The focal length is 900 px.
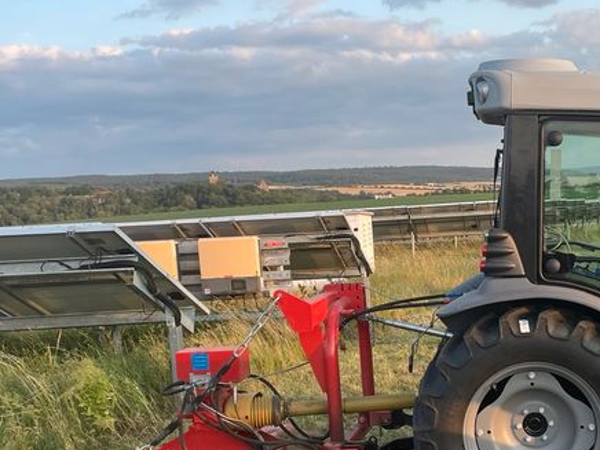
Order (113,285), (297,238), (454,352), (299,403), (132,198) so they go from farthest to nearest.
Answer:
1. (132,198)
2. (297,238)
3. (113,285)
4. (299,403)
5. (454,352)

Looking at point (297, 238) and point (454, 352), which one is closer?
point (454, 352)

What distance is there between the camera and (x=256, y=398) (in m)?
4.98

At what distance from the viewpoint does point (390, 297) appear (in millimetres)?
12465

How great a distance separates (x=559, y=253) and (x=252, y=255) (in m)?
6.97

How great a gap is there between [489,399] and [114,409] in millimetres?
3538

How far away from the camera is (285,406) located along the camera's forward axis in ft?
16.4

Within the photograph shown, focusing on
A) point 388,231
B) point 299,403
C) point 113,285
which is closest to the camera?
point 299,403

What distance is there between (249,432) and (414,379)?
10.2ft

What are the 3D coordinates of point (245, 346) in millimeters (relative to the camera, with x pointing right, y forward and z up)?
(-294, 4990, -667)

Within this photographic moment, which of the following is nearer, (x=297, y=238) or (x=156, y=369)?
(x=156, y=369)

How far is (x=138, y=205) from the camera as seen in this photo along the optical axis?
3066cm

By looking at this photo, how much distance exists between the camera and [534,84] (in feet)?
13.8

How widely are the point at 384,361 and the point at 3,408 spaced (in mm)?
3474

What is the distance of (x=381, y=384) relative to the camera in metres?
7.69

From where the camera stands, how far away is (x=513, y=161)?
4207 mm

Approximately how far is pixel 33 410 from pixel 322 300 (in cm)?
288

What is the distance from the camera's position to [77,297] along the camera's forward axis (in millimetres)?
7945

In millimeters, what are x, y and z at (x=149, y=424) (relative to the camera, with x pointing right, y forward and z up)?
(-1125, 6904, -1509)

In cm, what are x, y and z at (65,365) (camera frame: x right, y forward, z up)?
(-201, 810, -123)

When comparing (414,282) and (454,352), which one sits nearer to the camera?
(454,352)

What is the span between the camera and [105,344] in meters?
9.39

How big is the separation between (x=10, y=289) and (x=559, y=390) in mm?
5243
